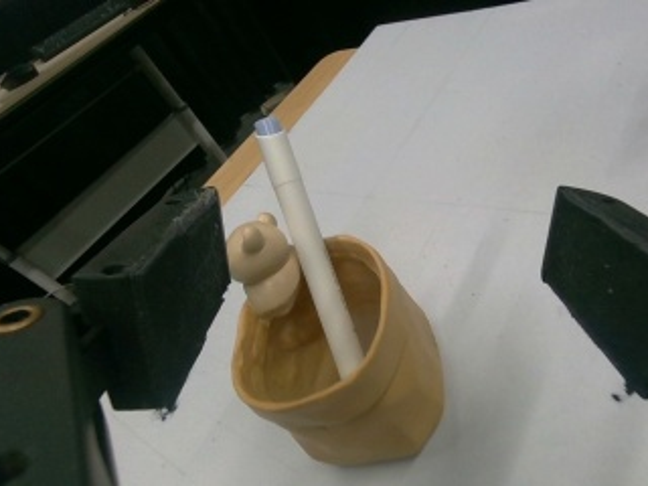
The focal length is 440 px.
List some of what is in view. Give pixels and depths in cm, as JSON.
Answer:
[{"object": "cup", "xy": [341, 403], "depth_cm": 14.5}]

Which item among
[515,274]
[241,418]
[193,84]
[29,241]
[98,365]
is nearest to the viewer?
[98,365]

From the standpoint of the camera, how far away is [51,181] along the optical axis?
1.468m

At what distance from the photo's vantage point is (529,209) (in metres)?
0.248

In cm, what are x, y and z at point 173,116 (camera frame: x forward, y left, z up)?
(169.8, 56.2, 47.6)

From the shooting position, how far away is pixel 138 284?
0.072 meters

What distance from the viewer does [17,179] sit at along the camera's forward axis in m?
1.397

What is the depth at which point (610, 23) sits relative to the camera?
0.335 meters

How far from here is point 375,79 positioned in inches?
17.62

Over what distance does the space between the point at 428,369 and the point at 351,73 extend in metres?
0.386

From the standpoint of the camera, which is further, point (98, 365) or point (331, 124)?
point (331, 124)

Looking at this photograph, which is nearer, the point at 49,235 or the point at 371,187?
the point at 371,187

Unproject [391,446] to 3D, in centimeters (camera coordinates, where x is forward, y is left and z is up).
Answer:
(17.5, -2.8, -8.3)

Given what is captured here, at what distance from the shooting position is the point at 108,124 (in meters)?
1.571

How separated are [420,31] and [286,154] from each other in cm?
38.1

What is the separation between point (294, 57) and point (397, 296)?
1.345 metres

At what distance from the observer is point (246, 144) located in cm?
53.1

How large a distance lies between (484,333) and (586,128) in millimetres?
161
